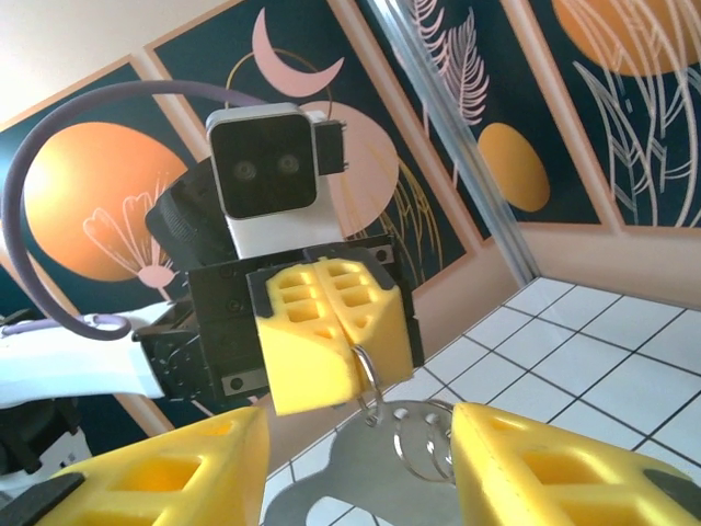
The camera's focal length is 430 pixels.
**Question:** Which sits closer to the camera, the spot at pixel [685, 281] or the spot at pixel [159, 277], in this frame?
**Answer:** It looks like the spot at pixel [685, 281] is nearer.

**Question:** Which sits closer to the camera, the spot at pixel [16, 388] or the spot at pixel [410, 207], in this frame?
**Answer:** It looks like the spot at pixel [16, 388] is nearer.

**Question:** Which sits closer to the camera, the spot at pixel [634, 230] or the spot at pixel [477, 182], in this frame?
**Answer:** It looks like the spot at pixel [634, 230] is nearer.

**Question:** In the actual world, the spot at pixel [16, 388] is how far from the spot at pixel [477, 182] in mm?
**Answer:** 778 millimetres

